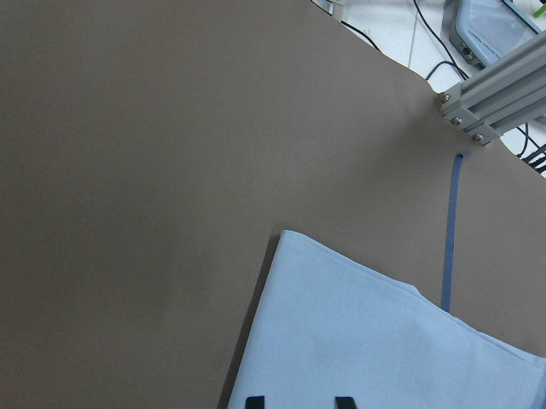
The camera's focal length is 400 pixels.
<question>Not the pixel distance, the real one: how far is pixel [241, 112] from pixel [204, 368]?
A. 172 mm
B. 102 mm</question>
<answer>A.</answer>
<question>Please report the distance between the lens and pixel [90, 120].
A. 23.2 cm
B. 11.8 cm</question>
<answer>A.</answer>
